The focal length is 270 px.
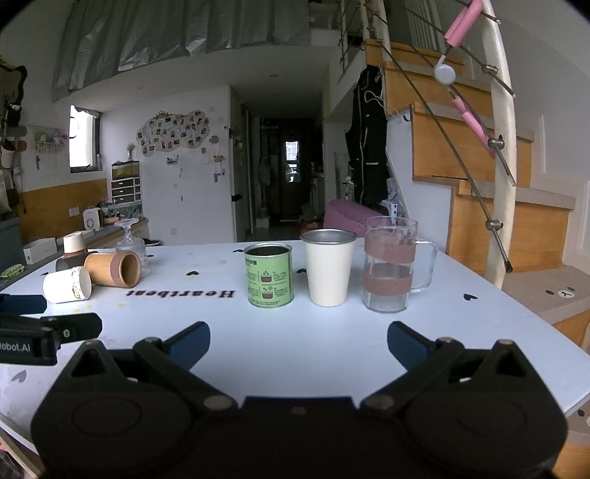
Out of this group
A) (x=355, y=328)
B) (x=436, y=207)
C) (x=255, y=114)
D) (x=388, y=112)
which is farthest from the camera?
(x=255, y=114)

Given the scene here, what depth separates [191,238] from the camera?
2.990 m

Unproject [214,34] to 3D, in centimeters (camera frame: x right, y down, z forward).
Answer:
(-67.9, -171.0, 153.0)

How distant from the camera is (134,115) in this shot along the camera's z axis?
99.05 inches

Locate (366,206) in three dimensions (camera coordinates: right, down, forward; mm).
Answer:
(303, -225, 1239)

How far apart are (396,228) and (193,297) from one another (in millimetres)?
337

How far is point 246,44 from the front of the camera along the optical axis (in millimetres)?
1574

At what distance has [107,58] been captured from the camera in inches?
57.29

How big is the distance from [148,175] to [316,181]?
2.324m

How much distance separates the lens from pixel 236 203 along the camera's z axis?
3.076 metres

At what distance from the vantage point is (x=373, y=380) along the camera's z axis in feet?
0.817

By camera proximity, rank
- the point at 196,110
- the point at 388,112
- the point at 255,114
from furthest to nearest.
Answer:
the point at 255,114 → the point at 196,110 → the point at 388,112

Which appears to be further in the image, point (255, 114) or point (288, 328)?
point (255, 114)

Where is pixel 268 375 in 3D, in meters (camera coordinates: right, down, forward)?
(-0.034, 0.125, 0.263)

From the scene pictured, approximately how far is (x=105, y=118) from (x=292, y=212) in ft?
11.048

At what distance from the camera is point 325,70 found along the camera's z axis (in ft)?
7.285

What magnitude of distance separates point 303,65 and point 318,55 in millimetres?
271

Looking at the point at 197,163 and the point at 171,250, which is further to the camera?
the point at 197,163

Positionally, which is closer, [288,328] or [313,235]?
[288,328]

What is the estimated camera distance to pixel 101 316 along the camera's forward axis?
353 millimetres

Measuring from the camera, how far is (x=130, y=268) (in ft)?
1.564

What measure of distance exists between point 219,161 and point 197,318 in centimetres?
275.3

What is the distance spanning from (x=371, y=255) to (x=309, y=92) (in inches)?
128.60
